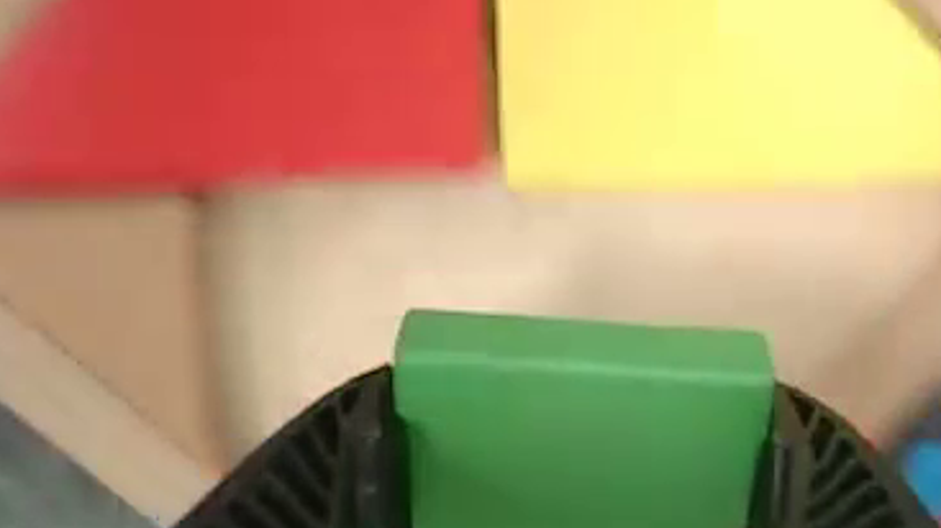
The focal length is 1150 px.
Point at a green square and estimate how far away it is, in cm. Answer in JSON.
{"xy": [583, 452], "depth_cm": 11.7}
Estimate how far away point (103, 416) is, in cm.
14.4
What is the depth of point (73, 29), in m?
0.134
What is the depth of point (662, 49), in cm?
14.0
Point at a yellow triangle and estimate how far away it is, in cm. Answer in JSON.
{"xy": [698, 39], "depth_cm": 14.0}
